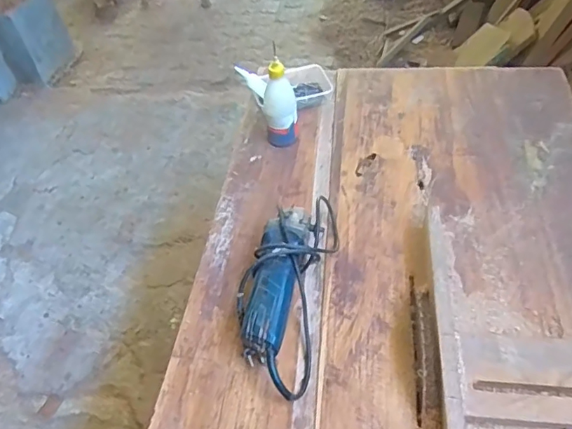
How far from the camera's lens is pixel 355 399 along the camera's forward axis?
672 mm

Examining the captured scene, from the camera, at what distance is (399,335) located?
72.6cm

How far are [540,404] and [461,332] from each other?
0.422 ft

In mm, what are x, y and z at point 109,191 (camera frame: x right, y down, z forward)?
(-720, -93, 2024)

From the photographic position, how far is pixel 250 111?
1.104 meters

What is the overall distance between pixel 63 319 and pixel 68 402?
0.286 m

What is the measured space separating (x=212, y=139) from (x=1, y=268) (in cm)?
96.4

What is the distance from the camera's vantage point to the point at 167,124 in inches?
88.85

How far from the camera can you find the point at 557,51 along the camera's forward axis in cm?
193.4

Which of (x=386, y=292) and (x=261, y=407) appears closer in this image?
(x=261, y=407)

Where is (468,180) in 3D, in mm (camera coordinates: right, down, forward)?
(338, -63, 917)

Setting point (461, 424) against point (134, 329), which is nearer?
point (461, 424)

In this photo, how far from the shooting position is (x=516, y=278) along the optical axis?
0.774 metres

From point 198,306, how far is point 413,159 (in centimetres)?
49.6

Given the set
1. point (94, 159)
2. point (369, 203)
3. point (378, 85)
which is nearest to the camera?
point (369, 203)

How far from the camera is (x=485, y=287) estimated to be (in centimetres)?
76.9

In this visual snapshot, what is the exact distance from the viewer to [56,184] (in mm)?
2068

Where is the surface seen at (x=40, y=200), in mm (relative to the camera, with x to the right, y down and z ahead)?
(-1000, -56, 2019)

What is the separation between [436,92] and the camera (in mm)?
1102

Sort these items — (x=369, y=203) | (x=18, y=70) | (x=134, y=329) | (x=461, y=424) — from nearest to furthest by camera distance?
(x=461, y=424) → (x=369, y=203) → (x=134, y=329) → (x=18, y=70)

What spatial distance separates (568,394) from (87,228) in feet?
5.559

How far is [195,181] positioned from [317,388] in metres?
1.473

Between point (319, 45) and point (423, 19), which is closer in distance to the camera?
point (423, 19)
